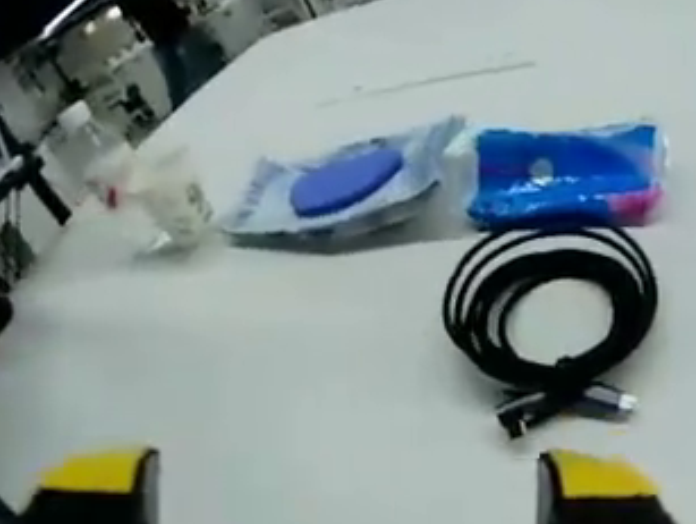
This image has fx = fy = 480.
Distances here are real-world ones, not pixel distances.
Work out how far the point at column 60, row 309 is from the point at column 672, row 64. Round it. ~73 cm
Tell me how far into the scene the point at column 205, row 364 sits, measured from the camera. Round it. 32 cm or so.
Hey, which is nearer the camera, the point at column 665, row 264 or the point at column 672, row 64? Pretty sure it's the point at column 665, row 264.
Please tell me the depth of the point at column 481, row 389 as seen from the camera. Round it. Roughly 23 cm.
please estimate depth for the point at column 159, row 250
Round it. Somewhere near 49 cm.
